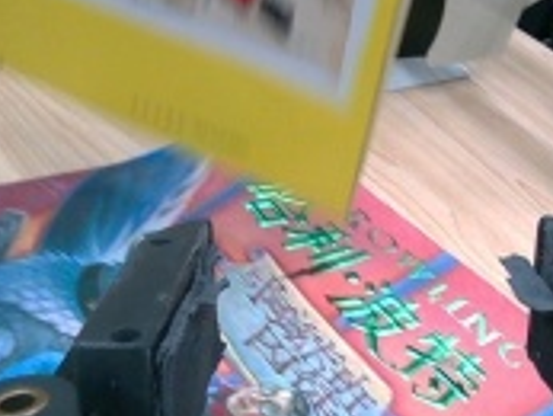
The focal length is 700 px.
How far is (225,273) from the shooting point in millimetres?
220

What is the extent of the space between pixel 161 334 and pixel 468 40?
0.41 m

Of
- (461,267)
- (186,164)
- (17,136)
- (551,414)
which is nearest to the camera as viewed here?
(551,414)

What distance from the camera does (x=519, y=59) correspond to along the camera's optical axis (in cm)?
51.8

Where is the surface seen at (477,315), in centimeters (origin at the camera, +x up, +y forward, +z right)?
(-3.3, 21.0, 6.2)

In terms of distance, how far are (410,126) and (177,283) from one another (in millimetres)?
342

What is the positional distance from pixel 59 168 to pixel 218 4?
0.522 ft

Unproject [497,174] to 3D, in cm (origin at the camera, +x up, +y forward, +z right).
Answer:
(1.9, 39.0, 12.6)

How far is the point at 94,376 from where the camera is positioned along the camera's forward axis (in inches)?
2.80

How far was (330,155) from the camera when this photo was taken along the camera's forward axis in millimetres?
199

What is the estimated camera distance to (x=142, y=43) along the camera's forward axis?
0.20m

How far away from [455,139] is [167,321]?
1.170 feet

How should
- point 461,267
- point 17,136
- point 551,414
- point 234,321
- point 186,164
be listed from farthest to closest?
point 17,136 > point 186,164 > point 461,267 > point 234,321 > point 551,414

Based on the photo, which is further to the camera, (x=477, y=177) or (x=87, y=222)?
(x=477, y=177)

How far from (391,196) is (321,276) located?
140 millimetres

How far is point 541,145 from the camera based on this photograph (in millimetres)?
423

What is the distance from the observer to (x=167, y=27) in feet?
0.65

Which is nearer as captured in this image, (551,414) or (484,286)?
(551,414)

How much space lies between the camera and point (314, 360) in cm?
19.4

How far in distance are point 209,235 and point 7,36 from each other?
0.499 feet

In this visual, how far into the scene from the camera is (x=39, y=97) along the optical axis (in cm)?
35.7

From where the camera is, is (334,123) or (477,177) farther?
(477,177)

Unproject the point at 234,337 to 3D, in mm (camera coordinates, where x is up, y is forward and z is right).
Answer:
(-37, 201, -12)
